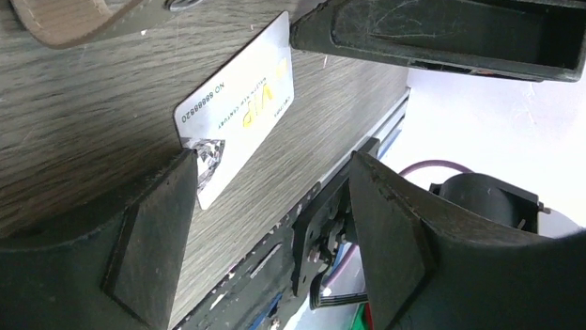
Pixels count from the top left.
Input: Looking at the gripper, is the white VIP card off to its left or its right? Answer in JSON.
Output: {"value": "left"}
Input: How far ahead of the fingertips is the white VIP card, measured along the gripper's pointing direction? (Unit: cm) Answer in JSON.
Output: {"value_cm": 2.5}
